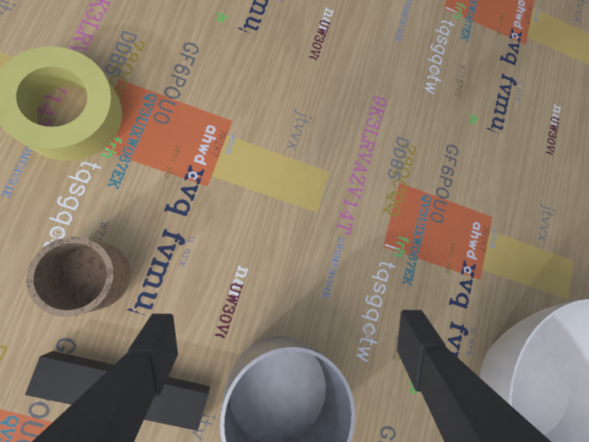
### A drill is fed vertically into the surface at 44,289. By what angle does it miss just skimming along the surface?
0°

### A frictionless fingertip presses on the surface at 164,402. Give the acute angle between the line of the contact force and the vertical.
0°

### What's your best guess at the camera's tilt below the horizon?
77°

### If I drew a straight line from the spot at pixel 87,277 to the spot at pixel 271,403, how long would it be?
115 mm

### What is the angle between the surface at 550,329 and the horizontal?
58°

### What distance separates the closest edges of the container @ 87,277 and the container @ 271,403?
67 mm

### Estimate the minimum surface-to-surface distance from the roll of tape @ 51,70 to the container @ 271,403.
133 mm

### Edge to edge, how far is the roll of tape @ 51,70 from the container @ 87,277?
46 mm

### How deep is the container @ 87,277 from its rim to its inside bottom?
23 mm

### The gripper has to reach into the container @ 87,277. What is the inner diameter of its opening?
30 mm

